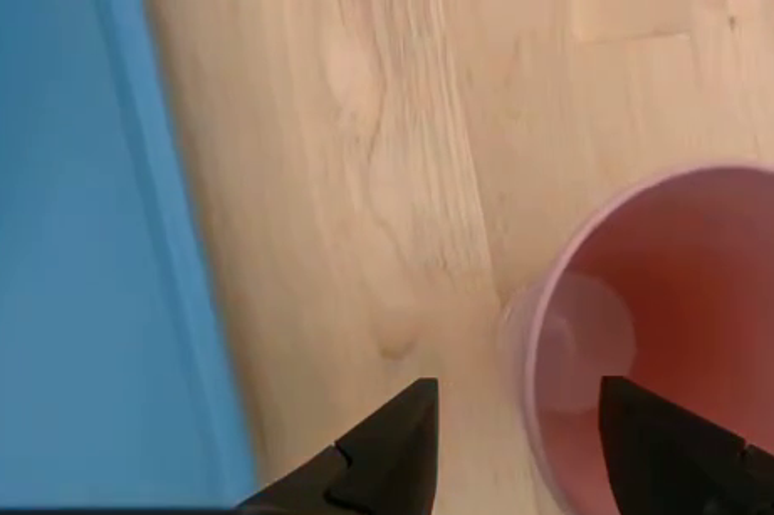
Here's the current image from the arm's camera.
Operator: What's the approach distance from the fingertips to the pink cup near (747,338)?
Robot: 1.5 in
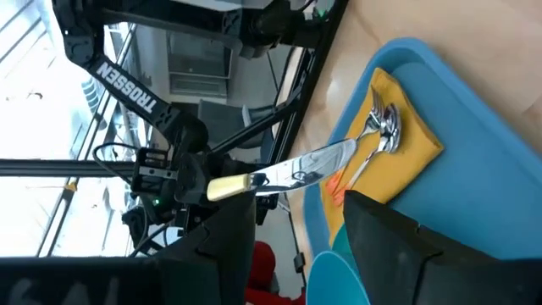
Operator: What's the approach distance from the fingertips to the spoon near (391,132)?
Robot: 6.8 in
